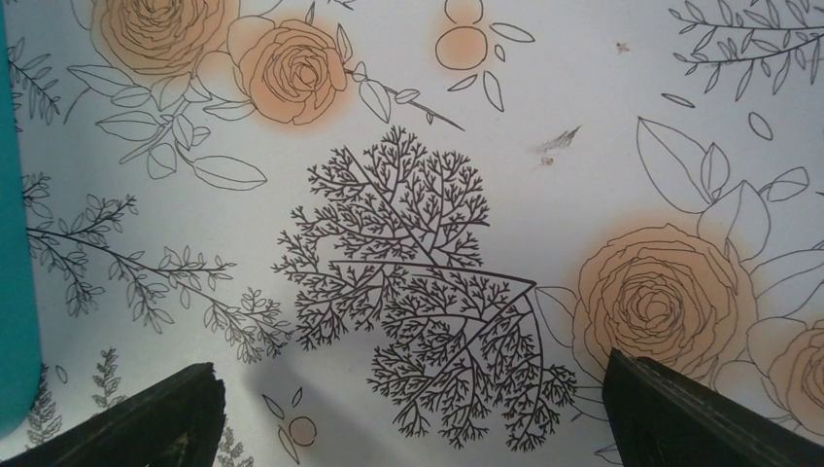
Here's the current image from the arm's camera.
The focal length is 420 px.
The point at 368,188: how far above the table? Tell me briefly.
Relative to the table, the height of the point at 368,188 is 0.000 m.
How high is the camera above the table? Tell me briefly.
The camera is 0.102 m above the table.
